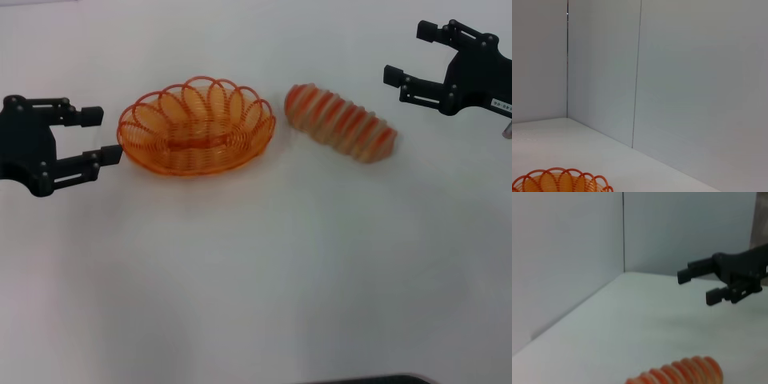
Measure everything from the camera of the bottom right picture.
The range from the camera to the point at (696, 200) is 81.5 cm.
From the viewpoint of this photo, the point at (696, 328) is 62.6 cm away.
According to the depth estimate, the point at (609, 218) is 78.9 cm from the camera.
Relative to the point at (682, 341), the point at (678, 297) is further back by 17.2 cm.
